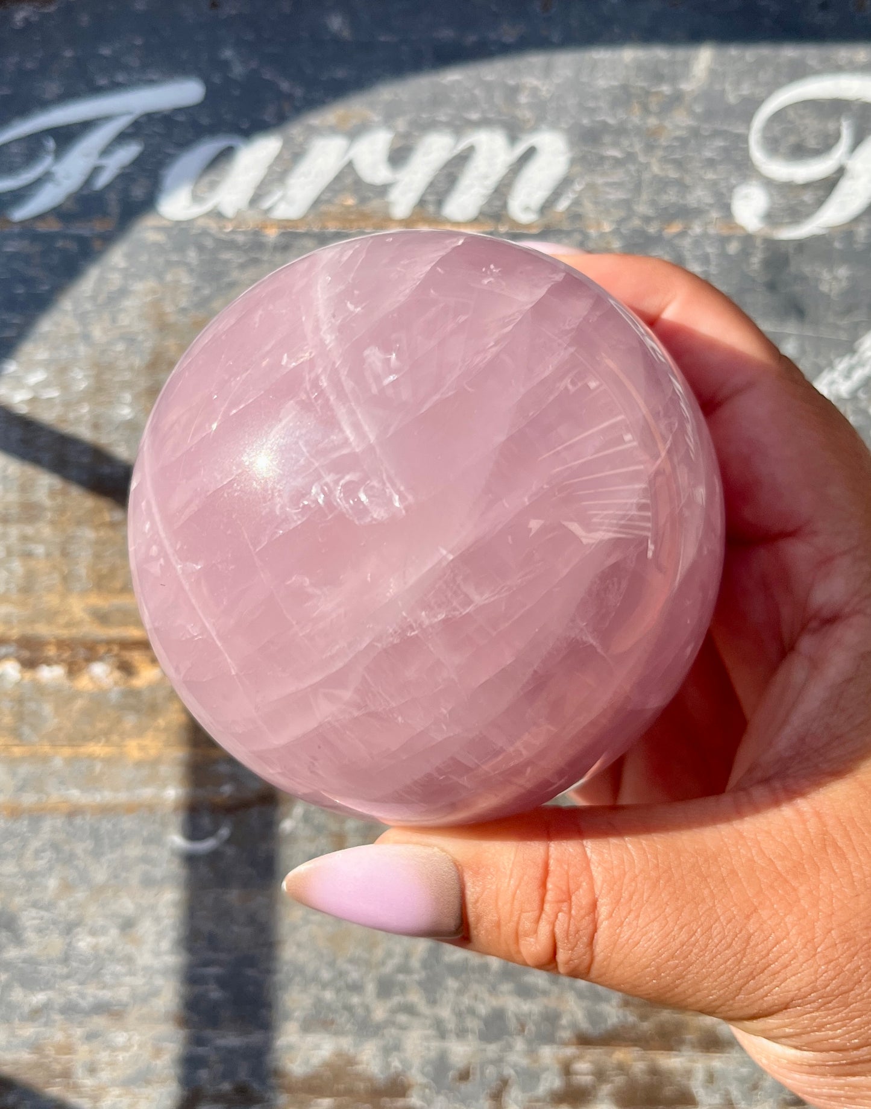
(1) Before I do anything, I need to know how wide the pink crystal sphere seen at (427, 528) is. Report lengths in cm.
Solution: About 8.5 cm across.
